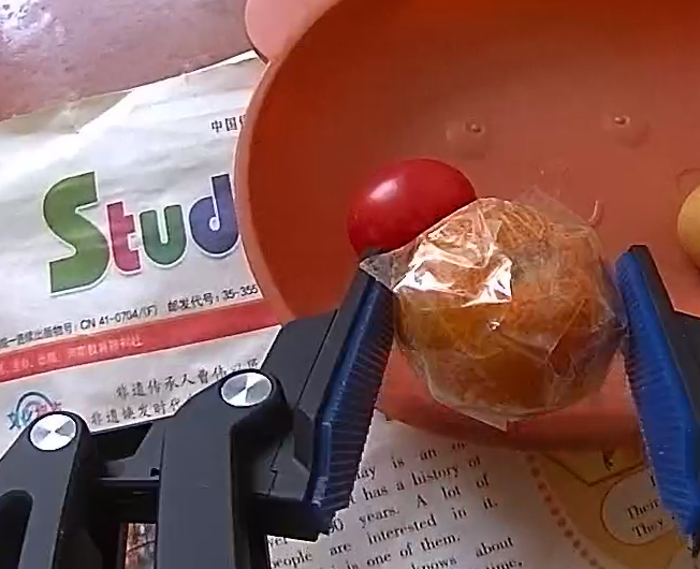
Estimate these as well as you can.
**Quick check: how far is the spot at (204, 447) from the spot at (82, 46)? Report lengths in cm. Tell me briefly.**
The distance separating the spot at (204, 447) and the spot at (82, 46) is roughly 16.3 cm.

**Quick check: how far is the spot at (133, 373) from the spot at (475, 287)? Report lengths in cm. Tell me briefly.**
The distance separating the spot at (133, 373) and the spot at (475, 287) is roughly 9.7 cm.

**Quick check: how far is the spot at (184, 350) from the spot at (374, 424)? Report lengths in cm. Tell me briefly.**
The distance separating the spot at (184, 350) and the spot at (374, 424) is roughly 4.9 cm.

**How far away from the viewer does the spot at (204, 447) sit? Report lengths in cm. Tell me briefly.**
In camera coordinates, the spot at (204, 447) has a depth of 7.9 cm.

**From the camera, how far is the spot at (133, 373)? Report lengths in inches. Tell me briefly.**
The z-distance from the camera to the spot at (133, 373) is 6.3 in.

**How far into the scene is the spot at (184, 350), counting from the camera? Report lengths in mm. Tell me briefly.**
The spot at (184, 350) is at a depth of 161 mm.

